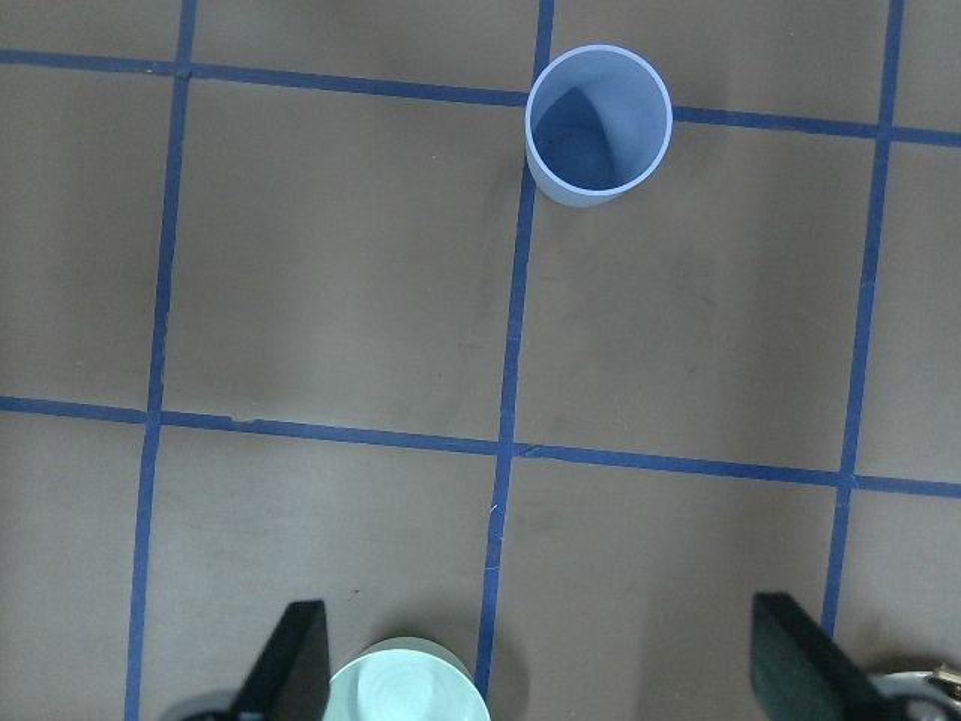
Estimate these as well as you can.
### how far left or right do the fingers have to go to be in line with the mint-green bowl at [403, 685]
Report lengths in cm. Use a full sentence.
Compared with the fingertips, the mint-green bowl at [403, 685] sits off to the side by 7.0 cm to the left.

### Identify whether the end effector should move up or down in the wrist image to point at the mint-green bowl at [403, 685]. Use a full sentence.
In the camera picture, the vertical way to aim at the mint-green bowl at [403, 685] is down.

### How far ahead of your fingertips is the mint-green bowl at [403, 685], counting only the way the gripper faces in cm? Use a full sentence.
Along the gripper's pointing direction, the mint-green bowl at [403, 685] lies ahead of the fingertips by 31.0 cm.

